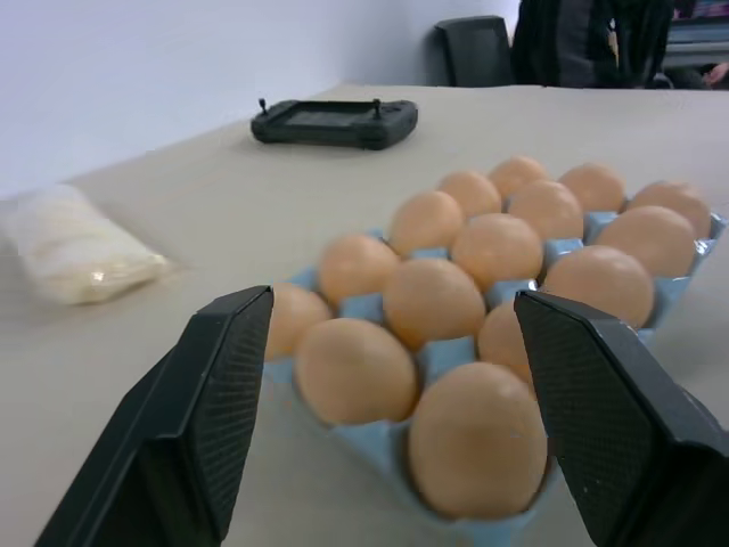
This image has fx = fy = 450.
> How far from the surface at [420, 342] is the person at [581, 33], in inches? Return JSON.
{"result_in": 40.7}
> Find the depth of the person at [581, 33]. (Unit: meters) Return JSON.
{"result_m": 0.941}
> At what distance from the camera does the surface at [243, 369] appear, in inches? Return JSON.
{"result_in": 3.2}
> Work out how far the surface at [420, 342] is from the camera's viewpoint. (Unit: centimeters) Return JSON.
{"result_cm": 17.5}
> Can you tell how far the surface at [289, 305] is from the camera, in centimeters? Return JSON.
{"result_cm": 19.6}
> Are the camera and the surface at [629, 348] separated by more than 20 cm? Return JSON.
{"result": false}
